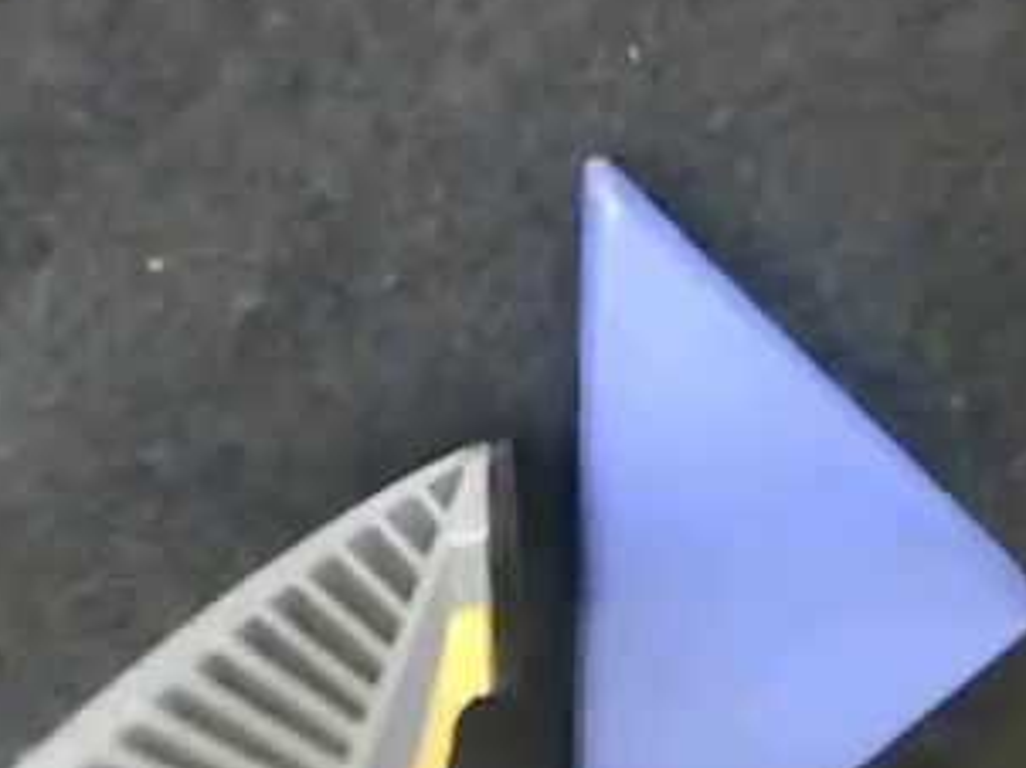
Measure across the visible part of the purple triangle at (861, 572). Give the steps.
Physical span ≈ 3.4 cm
Edge pixels: (578, 569), (1023, 575)
Apparent span = √((1023 − 578)² + (575 − 569)²) = 445 px
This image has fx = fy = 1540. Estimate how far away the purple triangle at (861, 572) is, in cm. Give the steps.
Distance = focal length × physical span ÷ apparent span = 1540 × 3.4 ÷ 445 = 11.8 cm
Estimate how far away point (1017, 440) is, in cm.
12.2
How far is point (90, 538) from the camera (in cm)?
11.5
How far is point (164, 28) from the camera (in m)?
0.105
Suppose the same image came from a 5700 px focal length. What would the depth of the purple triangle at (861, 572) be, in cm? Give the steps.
Distance = focal length × physical span ÷ apparent span = 5700 × 3.4 ÷ 445 = 43.6 cm
